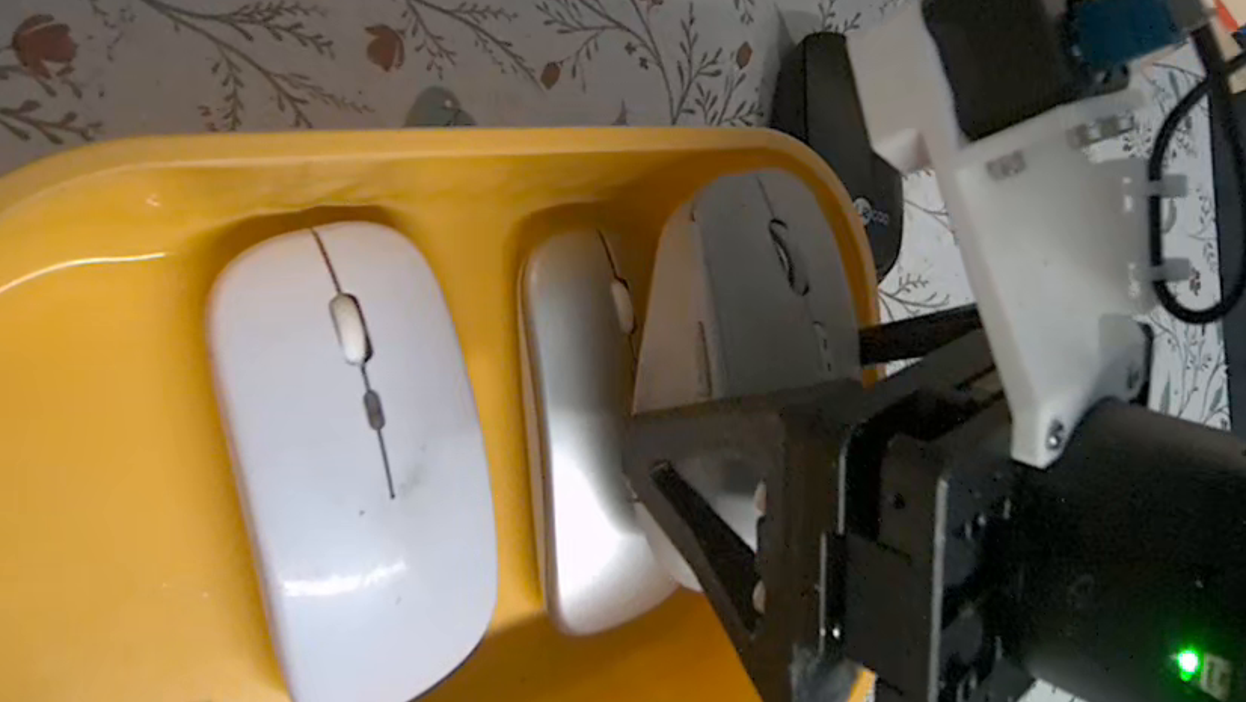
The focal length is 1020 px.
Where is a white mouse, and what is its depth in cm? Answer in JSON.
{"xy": [335, 341], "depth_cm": 22.9}
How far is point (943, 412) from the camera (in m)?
0.191
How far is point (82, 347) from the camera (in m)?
0.214
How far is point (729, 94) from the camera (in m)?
0.357
